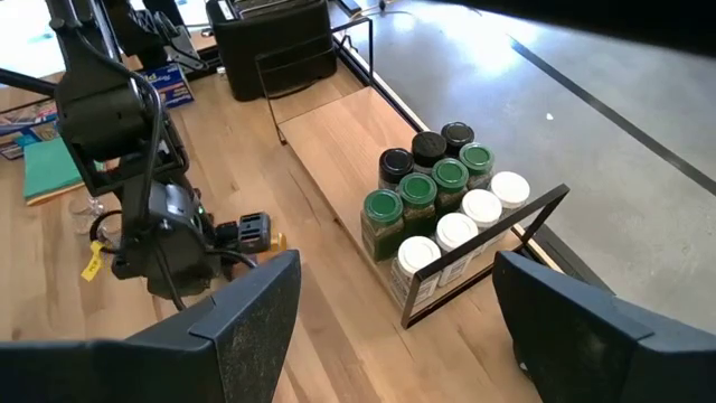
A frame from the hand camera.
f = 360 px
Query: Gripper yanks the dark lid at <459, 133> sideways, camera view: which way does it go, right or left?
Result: Left
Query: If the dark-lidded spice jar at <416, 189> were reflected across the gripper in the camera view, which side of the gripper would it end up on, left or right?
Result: Left
